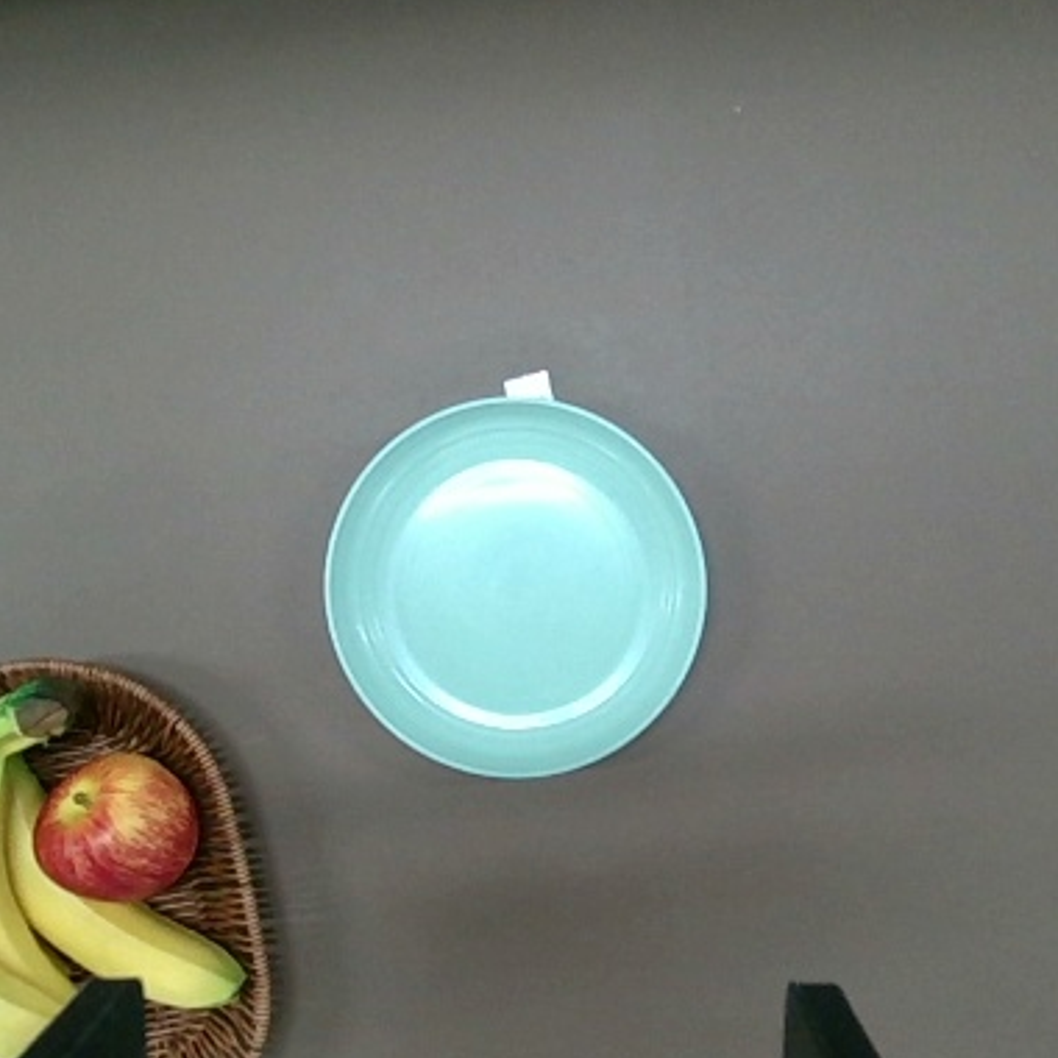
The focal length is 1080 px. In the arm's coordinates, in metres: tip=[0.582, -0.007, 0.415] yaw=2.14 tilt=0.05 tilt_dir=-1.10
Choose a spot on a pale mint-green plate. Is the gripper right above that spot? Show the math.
Pale mint-green plate: pixel (513, 563)
Spot straight below the gripper: (560, 648)
Error right in the picture ≈ -0.023 m
Error up in the picture ≈ 0.046 m
Picture right, in the arm's axes = (cos(yaw), sin(yaw)) = (cos(2.14), sin(2.14)) = (-0.539, 0.842)
Picture up, in the arm's axes = (-sin(yaw), cos(yaw)) = (-0.842, -0.539)
Move = error right × picture right + error up × picture up = -0.023 × (-0.539, 0.842) + 0.046 × (-0.842, -0.539) = (-0.026, -0.044) m
Goal = tip + move = (0.582, -0.007) + (-0.026, -0.044) = (0.556, -0.051) m
Distance to move = √((-0.026)² + (-0.044)²) = 0.051 m
Lined up (within 0.02 m)? 0.051 ≥ 0.02, so no
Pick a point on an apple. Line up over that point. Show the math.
Apple: pixel (118, 828)
Spot straight below the gripper: (560, 648)
Error right in the picture ≈ -0.217 m
Error up in the picture ≈ -0.078 m
Picture right, in the arm's axes = (cos(yaw), sin(yaw)) = (cos(2.14), sin(2.14)) = (-0.539, 0.842)
Picture up, in the arm's axes = (-sin(yaw), cos(yaw)) = (-0.842, -0.539)
Move = error right × picture right + error up × picture up = -0.217 × (-0.539, 0.842) + (-0.078) × (-0.842, -0.539) = (0.183, -0.141) m
Goal = tip + move = (0.582, -0.007) + (0.183, -0.141) = (0.765, -0.148) m
Distance to move = √(0.183² + (-0.141)²) = 0.231 m
Lined up before the move (within 0.02 m)? 0.231 ≥ 0.02, so no
